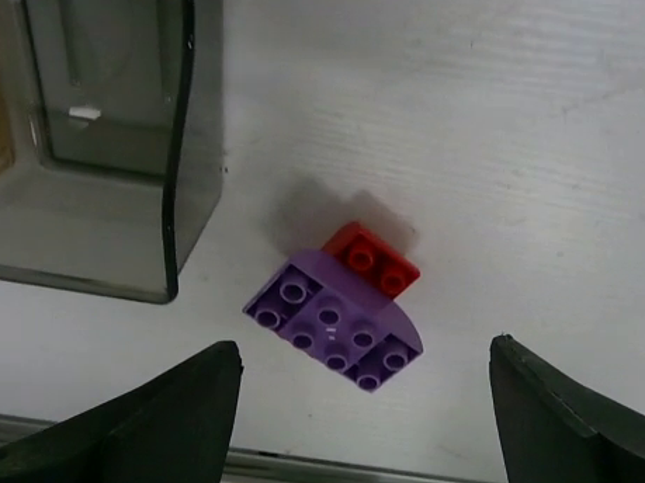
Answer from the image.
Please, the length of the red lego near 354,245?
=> 35mm
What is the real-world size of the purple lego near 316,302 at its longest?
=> 59mm
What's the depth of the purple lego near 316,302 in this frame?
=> 199mm
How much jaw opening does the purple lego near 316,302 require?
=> 35mm
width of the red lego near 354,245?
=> 16mm
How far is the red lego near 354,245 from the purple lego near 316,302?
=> 28mm
